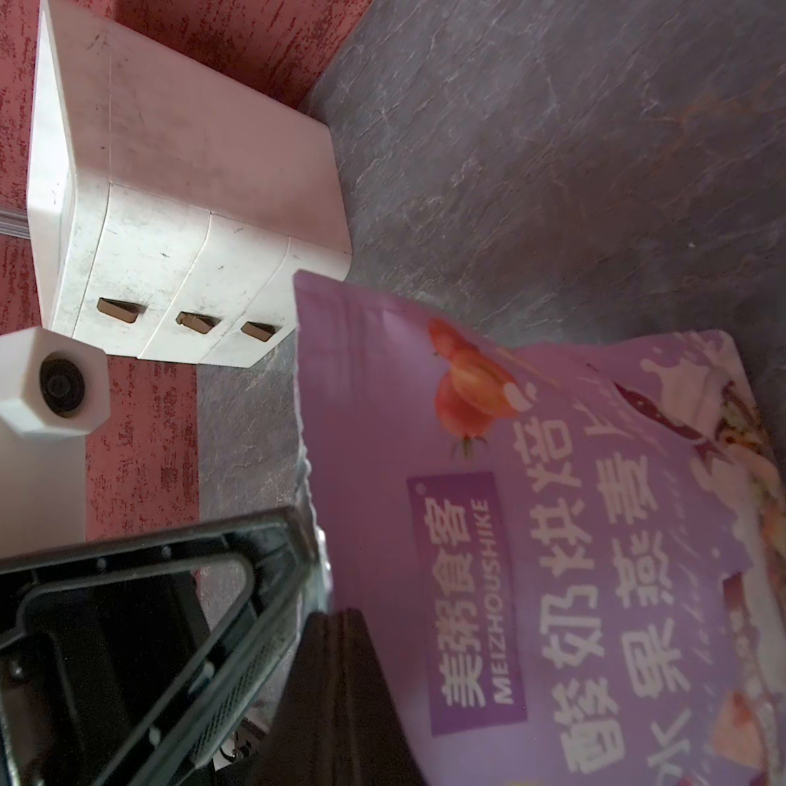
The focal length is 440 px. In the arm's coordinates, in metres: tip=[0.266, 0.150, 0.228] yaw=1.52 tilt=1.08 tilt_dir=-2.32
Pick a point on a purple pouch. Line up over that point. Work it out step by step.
Purple pouch: pixel (513, 481)
Going straight down, the gripper lands at: (697, 533)
Gap right in the picture: about 0.012 m (measured parallel to the ground, though from here the point appears left of the landing spot)
Gap up in the picture: about 0.031 m
Picture right, in the arm's axes = (cos(yaw), sin(yaw)) = (cos(1.52), sin(1.52)) = (0.051, 0.999)
Picture up, in the arm's axes = (-sin(yaw), cos(yaw)) = (-0.999, 0.051)
Move = gap right * picture right + gap up * picture up = 0.012 * (0.051, 0.999) + 0.031 * (-0.999, 0.051) = (-0.030, 0.014) m
Target = tip + move = (0.266, 0.150) + (-0.030, 0.014) = (0.236, 0.164) m
Length of the move = sqrt((-0.030)^2 + 0.014^2) = 0.033 m
Lined up before the move (within 0.02 m)? 0.033 >= 0.02, so no
